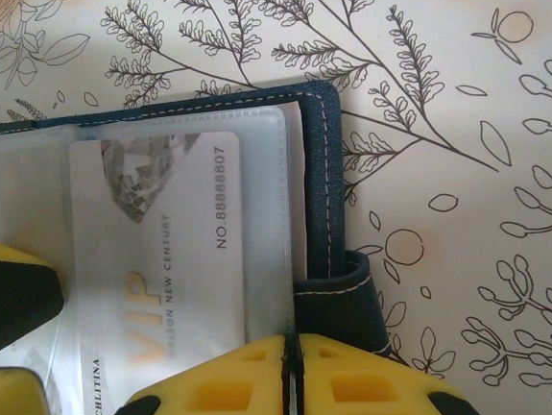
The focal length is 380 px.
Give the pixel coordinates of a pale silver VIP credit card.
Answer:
[160, 267]

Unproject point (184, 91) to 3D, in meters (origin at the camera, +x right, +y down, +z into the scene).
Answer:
(-0.027, -0.034, 0.111)

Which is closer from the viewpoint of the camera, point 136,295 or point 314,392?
point 314,392

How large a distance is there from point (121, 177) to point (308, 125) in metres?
0.052

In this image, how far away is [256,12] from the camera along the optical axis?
10.2 cm

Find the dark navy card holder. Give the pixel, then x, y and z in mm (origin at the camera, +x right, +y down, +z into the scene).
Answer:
(324, 190), at (12, -4, 91)

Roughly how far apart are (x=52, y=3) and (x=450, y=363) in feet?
0.536

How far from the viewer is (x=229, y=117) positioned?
91 millimetres

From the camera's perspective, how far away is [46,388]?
118mm

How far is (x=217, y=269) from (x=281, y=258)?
0.055 ft

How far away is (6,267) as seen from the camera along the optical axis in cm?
10.3

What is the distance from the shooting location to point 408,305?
0.090 metres

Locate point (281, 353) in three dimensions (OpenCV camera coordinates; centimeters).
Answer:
(0.1, 3.1, 7.8)

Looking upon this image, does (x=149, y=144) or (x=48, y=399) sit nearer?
(x=149, y=144)

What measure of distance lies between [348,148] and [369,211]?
0.017m

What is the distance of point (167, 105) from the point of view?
111 mm

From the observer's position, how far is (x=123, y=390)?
10.6 centimetres

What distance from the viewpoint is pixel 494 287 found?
83 millimetres

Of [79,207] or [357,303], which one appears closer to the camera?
[357,303]
